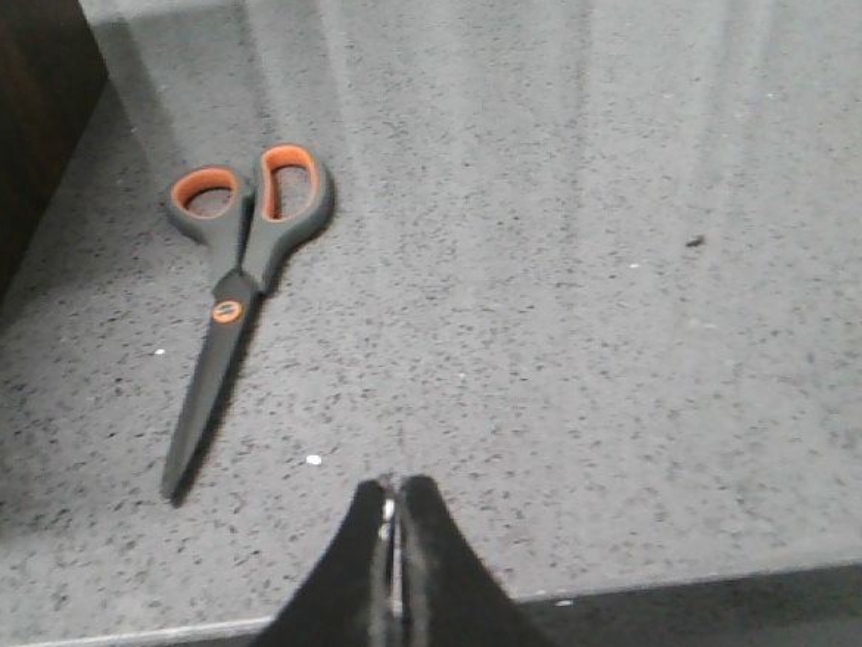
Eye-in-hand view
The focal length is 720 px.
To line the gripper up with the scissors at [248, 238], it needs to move 6 centimetres left.
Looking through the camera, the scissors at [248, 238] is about 32 centimetres away.
